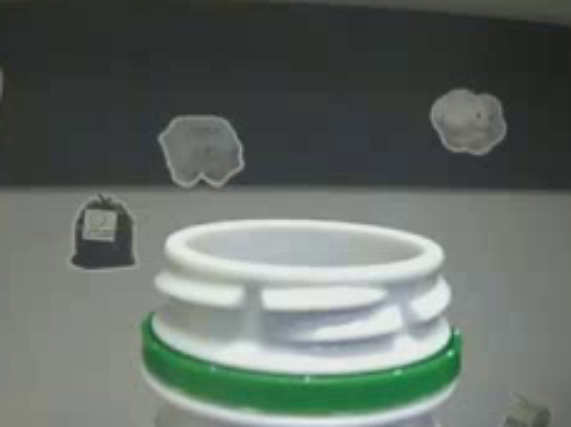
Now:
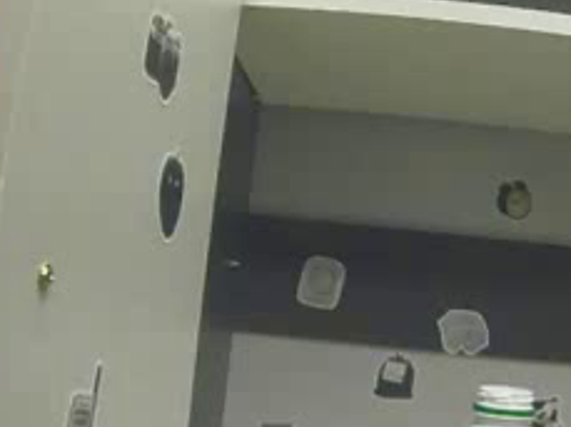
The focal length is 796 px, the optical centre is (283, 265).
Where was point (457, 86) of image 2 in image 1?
out of view
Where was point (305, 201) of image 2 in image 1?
out of view
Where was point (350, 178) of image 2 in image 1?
out of view
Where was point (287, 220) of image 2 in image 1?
out of view
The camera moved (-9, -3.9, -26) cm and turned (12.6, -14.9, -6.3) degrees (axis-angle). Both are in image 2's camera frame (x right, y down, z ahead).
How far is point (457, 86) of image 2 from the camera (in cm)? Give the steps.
Same point in image 1: out of view, so can't triangulate
Depth by eye ≈ 61.5 cm
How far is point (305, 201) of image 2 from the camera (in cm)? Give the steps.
Same point in image 1: out of view, so can't triangulate
Depth by eye ≈ 72.9 cm
